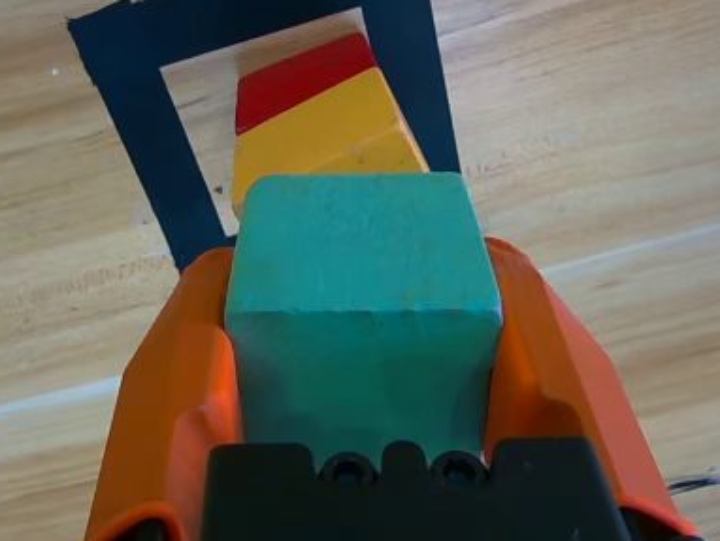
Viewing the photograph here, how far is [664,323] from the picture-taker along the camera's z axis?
0.975ft

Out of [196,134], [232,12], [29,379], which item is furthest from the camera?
[29,379]

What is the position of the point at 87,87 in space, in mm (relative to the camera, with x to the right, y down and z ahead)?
(-82, -55, 215)

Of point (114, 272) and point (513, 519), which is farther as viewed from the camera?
point (114, 272)

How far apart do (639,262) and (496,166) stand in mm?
72

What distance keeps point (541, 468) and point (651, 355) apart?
0.806 feet

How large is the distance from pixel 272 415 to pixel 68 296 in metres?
0.159

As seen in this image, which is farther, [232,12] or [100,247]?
[100,247]

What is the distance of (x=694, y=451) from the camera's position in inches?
13.52

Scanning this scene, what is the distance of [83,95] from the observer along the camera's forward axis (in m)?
0.216

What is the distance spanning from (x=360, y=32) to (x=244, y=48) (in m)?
0.035

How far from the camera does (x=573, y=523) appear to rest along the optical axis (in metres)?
0.074

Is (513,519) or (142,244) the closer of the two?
(513,519)

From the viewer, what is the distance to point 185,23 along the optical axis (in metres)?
0.208

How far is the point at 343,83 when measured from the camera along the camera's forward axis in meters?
0.180

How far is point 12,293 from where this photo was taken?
25.3 cm

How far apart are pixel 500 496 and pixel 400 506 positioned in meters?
0.010

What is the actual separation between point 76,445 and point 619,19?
0.833ft

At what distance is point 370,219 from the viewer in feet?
0.413

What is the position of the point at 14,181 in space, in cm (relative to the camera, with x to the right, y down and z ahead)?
(-11.1, -2.8, 22.9)

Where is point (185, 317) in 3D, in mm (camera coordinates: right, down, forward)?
(-27, 7, 116)

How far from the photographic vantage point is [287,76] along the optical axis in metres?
0.205

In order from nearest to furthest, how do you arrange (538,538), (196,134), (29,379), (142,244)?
(538,538) → (196,134) → (142,244) → (29,379)
